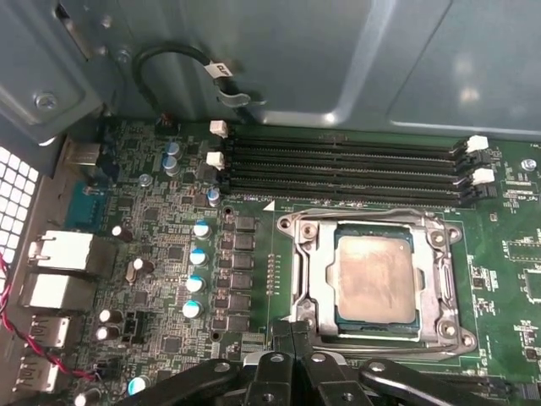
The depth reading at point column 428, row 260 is 17.5 centimeters.
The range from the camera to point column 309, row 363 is 11.2 centimeters.
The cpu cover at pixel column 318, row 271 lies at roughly 17.2 centimeters from the camera.
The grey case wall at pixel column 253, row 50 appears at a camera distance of 15.9 centimeters.
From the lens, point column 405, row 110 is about 18.9 centimeters away.
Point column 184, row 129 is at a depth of 20.6 centimeters.
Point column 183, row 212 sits 18.8 centimeters from the camera.
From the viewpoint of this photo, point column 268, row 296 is 17.4 centimeters away.
